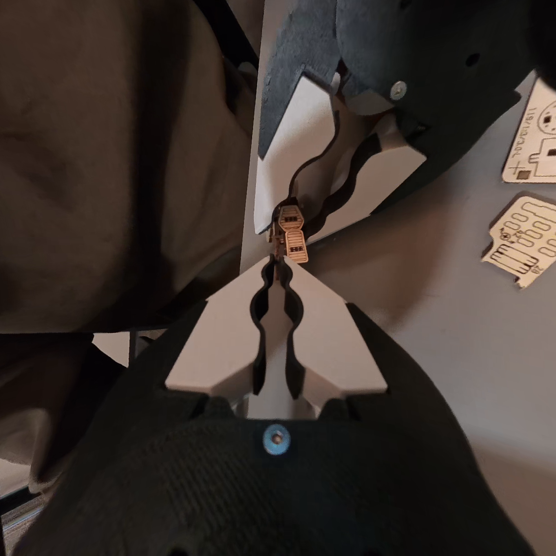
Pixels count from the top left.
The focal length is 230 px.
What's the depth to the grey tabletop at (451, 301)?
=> Around 13.7 cm
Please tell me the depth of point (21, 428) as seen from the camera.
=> Around 20.9 cm
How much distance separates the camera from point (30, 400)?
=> Around 20.9 cm
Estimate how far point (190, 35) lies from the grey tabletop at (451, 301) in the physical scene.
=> Around 34.8 cm
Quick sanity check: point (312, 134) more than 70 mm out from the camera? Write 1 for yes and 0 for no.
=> 1
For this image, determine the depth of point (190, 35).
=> Around 24.4 cm
